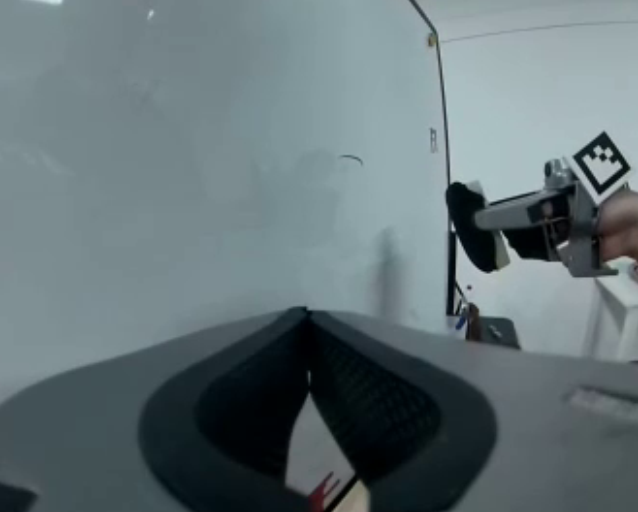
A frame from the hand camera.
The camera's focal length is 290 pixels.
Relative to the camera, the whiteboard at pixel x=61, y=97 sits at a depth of 0.101 m.
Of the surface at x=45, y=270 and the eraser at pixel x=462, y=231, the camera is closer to the surface at x=45, y=270.
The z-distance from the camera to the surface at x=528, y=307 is 1.679 m.
